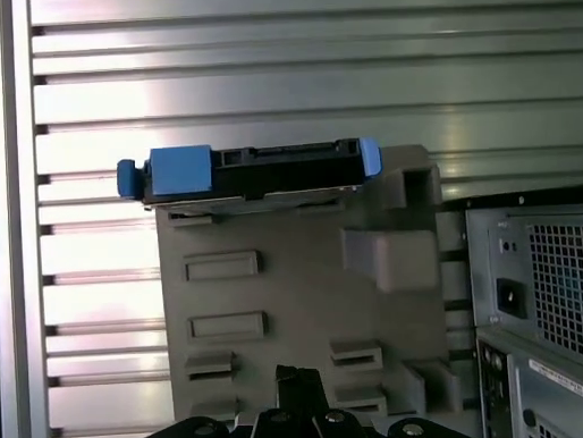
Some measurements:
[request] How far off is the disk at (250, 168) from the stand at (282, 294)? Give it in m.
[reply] 0.167 meters
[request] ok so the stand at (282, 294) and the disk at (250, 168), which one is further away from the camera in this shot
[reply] the stand
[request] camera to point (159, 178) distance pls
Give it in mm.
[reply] 194 millimeters
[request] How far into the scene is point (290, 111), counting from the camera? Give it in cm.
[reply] 35.5 centimeters
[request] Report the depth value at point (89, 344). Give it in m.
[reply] 0.344 meters
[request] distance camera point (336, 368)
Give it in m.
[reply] 0.347 meters
